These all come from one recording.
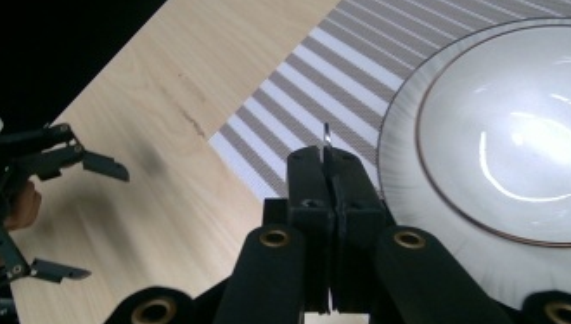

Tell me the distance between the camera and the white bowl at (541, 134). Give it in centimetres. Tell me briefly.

Roughly 22.5 cm from the viewpoint.

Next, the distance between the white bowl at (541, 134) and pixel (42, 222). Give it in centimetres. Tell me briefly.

About 47.2 cm apart.

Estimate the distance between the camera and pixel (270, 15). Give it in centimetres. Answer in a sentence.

It's about 38.5 cm away.

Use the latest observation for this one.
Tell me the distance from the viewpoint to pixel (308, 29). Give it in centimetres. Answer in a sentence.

It's roughly 35.7 cm from the lens.

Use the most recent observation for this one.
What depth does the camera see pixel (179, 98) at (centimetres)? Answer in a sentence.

I'd estimate 39.7 cm.

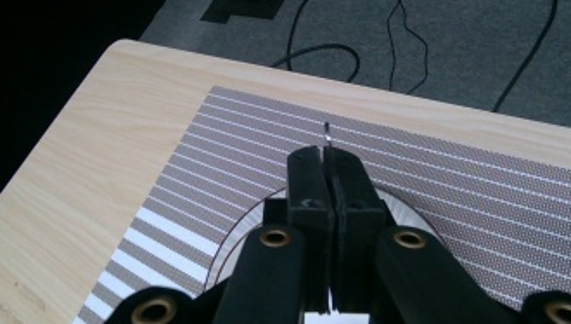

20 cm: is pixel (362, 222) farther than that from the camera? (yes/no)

No.

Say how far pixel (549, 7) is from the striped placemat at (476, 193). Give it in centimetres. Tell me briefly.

Approximately 117.0 cm.

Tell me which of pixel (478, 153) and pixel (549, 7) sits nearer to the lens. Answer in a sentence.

Pixel (478, 153) is closest.

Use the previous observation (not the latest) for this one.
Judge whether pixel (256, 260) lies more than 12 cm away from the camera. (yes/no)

No.

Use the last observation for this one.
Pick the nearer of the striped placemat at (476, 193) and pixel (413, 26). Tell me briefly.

The striped placemat at (476, 193), by the look of it.

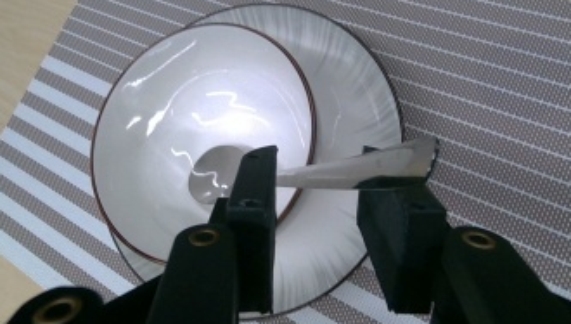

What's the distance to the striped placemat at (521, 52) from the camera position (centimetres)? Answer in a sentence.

I'd estimate 21.2 cm.

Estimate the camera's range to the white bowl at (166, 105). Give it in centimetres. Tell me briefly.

Depth: 20.3 cm.

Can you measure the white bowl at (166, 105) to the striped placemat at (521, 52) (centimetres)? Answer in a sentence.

They're about 20.2 cm apart.

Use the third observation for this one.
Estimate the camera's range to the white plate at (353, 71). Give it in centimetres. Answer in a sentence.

I'd estimate 21.5 cm.

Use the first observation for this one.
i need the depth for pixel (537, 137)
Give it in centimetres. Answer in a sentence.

The camera is 22.7 cm from pixel (537, 137).

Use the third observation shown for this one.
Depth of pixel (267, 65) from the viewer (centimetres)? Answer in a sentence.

I'd estimate 18.3 cm.

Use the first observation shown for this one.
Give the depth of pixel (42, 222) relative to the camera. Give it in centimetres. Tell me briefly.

Looks like 41.5 cm.

